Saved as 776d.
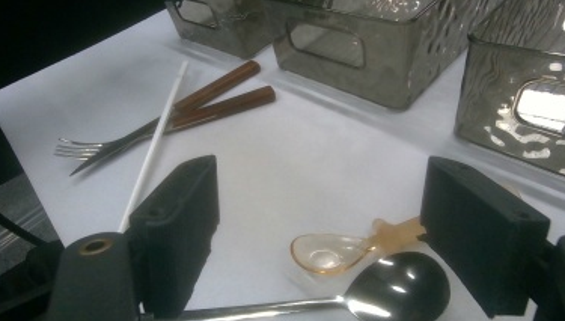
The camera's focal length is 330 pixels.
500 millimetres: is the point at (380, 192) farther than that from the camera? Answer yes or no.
No

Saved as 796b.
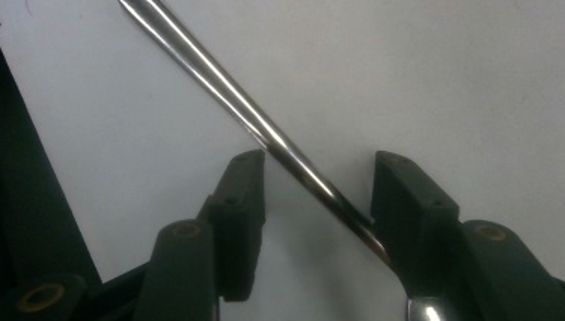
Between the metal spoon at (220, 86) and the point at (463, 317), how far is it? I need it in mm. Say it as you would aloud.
Eighty-eight millimetres

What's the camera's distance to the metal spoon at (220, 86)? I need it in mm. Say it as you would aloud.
One hundred five millimetres

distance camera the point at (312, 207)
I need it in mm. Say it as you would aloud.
One hundred nine millimetres

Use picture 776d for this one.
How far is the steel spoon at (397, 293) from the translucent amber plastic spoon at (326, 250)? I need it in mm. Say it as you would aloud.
Fifty-two millimetres

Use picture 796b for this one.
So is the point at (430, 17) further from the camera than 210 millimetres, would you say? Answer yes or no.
No

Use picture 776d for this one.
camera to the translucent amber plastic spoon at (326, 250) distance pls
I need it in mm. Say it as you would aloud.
One hundred ninety-five millimetres

